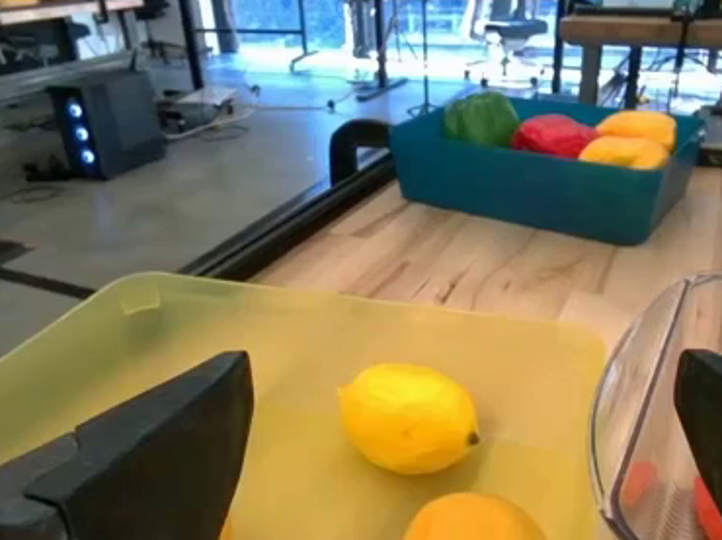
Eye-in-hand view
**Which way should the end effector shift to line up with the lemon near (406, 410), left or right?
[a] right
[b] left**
[b]

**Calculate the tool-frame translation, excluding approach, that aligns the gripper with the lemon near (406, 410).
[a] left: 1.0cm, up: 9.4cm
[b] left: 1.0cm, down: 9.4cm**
[b]

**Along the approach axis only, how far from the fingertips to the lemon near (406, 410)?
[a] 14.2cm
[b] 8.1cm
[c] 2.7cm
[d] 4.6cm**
[a]

